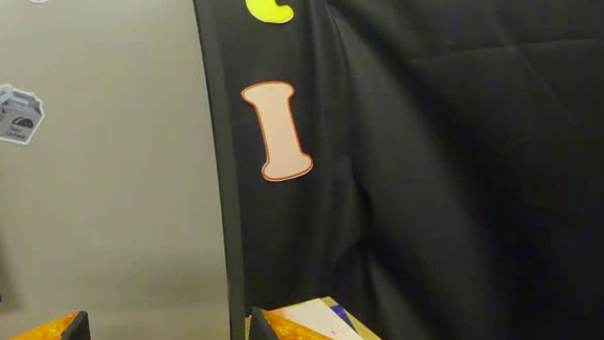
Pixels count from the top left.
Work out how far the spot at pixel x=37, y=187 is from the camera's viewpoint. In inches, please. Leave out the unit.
7.4
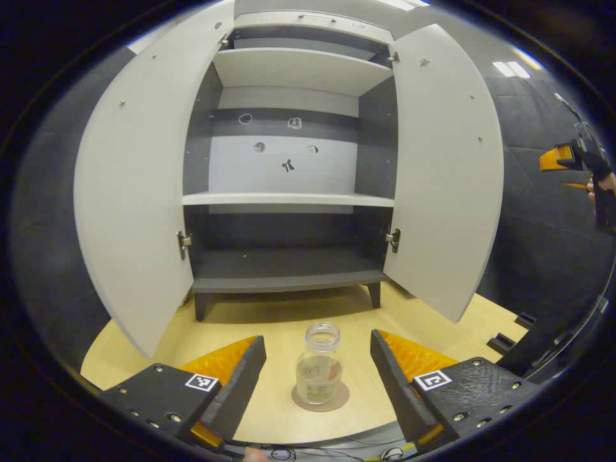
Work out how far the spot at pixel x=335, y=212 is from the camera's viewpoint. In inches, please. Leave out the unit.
26.6
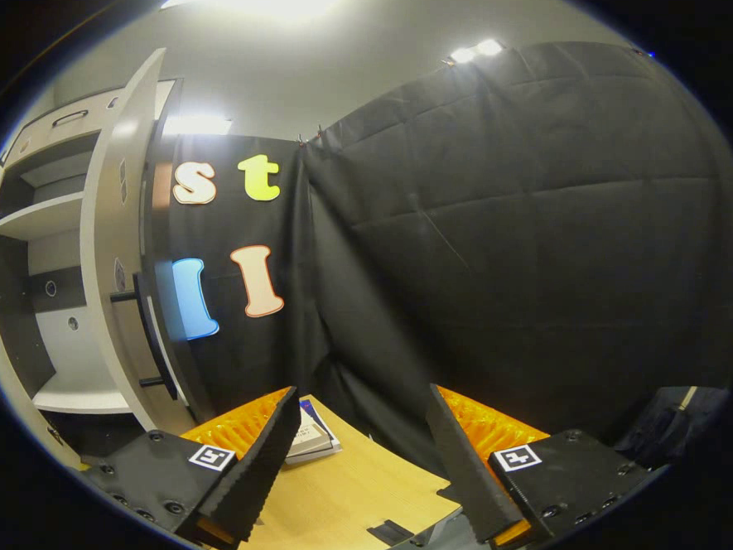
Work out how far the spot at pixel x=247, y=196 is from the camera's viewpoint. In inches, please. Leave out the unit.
40.2
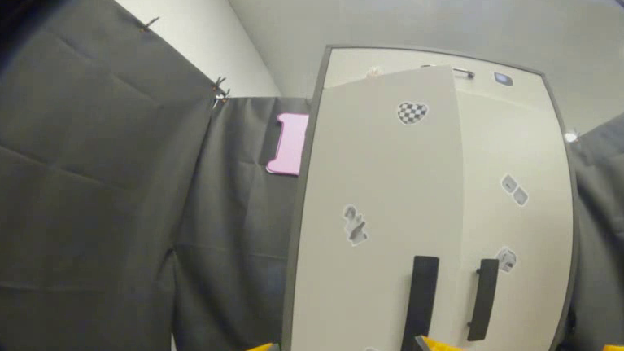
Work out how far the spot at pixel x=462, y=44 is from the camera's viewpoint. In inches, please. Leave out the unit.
71.0
